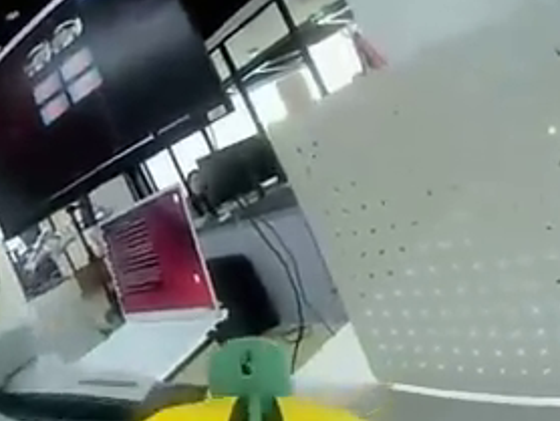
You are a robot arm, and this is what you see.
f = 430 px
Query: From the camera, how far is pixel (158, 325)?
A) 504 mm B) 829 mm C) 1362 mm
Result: B)
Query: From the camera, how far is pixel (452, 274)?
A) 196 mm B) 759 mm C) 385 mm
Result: C)
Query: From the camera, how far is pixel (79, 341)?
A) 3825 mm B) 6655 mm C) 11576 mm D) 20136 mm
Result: A)
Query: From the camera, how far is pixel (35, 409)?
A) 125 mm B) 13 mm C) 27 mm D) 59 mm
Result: A)
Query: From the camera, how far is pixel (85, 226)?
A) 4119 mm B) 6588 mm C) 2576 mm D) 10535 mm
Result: A)
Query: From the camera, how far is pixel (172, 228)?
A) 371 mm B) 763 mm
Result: B)
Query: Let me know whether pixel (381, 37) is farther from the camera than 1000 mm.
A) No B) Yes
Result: B)
